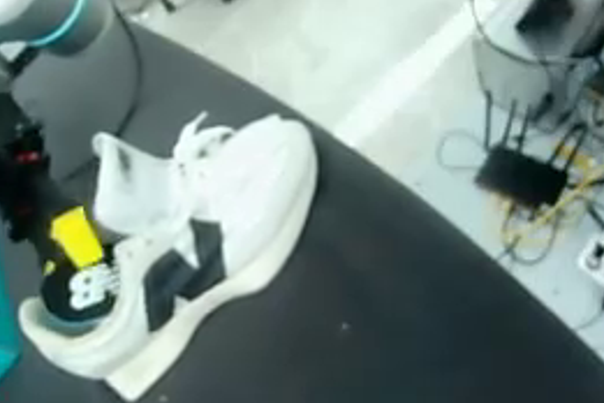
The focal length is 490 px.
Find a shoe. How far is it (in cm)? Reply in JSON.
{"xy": [209, 216], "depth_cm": 37.2}
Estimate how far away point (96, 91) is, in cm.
70.9
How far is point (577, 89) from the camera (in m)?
0.816
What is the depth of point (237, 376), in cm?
38.2
